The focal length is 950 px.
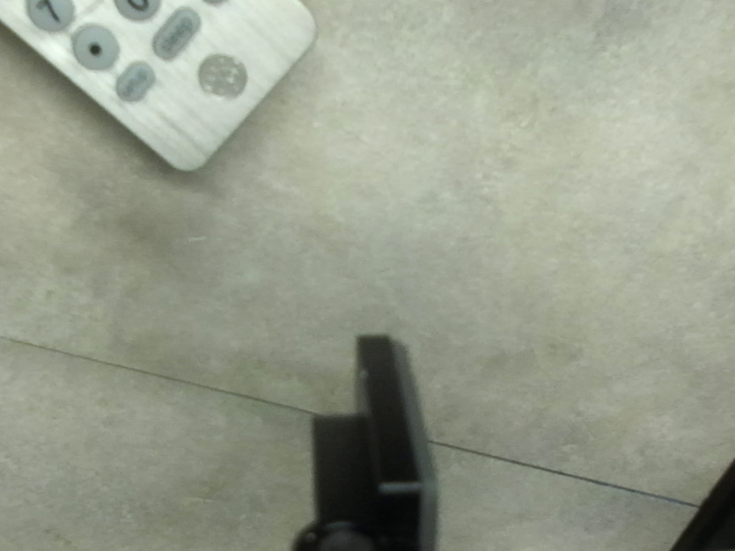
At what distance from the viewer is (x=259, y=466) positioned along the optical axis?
0.30 meters

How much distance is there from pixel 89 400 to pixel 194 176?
0.08 meters

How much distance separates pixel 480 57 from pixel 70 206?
0.373 feet

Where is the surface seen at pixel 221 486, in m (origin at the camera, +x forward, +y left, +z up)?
(0.301, 0.047, -0.068)

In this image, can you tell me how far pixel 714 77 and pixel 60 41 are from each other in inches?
6.59

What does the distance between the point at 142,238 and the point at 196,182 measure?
0.02m

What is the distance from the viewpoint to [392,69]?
0.25 m

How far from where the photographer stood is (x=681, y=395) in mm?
313

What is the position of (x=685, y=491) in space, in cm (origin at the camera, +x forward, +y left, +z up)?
(33.3, -11.2, -7.6)

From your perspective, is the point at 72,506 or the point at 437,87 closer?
the point at 437,87

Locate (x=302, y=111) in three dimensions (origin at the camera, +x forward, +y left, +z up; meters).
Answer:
(0.249, 0.017, 0.042)

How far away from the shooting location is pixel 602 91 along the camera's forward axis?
0.26 metres

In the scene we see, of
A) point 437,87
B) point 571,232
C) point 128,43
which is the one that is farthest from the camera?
point 571,232

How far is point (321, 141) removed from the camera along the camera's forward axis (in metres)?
0.25

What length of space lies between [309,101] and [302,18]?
0.120 feet

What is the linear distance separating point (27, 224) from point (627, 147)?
164 millimetres

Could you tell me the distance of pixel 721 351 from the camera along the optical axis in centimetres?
30.6

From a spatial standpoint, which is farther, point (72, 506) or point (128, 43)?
point (72, 506)

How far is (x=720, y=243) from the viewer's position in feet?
0.94

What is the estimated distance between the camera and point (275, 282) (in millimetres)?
271

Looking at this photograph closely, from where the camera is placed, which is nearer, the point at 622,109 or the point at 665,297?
the point at 622,109

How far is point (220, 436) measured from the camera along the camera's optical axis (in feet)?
0.96

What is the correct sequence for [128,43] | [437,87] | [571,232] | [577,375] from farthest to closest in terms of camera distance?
1. [577,375]
2. [571,232]
3. [437,87]
4. [128,43]
